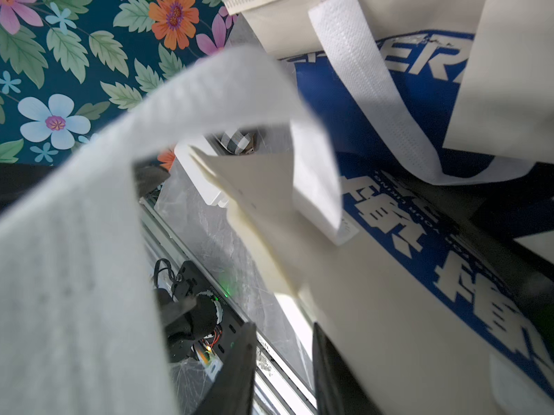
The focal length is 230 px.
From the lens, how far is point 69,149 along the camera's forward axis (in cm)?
42.9

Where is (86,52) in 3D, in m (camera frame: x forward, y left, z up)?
(0.380, 0.315, 0.240)

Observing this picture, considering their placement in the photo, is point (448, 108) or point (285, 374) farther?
point (285, 374)

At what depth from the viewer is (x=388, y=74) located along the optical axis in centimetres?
13.5

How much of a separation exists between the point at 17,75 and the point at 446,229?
0.585 metres

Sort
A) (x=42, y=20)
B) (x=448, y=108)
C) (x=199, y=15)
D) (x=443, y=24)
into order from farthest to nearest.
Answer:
(x=199, y=15), (x=42, y=20), (x=448, y=108), (x=443, y=24)

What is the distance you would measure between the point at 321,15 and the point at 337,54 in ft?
0.065

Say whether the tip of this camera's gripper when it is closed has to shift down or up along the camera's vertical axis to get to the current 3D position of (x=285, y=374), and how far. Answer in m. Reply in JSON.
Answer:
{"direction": "down", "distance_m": 0.179}

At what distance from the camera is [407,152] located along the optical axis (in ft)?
0.590

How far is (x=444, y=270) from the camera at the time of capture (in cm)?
14.3

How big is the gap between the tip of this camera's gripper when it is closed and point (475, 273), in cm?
15.3

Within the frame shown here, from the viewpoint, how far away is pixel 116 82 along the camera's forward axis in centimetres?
42.9

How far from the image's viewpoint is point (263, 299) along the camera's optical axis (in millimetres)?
376

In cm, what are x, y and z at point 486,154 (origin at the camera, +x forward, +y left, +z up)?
(14.9, -13.6, 3.2)

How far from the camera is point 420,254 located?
0.145 meters

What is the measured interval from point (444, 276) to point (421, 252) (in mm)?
17

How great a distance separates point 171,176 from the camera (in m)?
0.516

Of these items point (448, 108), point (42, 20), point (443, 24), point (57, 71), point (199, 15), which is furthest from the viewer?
point (199, 15)

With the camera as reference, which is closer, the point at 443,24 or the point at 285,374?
the point at 443,24

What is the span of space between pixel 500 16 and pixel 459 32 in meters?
0.038

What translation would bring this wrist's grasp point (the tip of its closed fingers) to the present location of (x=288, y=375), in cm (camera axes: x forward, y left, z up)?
(24.8, -1.7, -17.9)

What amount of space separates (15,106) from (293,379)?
1.860 feet

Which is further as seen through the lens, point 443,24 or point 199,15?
point 199,15

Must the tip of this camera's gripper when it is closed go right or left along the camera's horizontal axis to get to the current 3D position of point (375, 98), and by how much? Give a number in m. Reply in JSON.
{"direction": "right", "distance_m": 0.062}

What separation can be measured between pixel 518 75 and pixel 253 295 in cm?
37.1

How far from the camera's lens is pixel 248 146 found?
394mm

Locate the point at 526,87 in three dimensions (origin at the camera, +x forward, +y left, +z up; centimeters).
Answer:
(10.6, -11.6, 5.2)
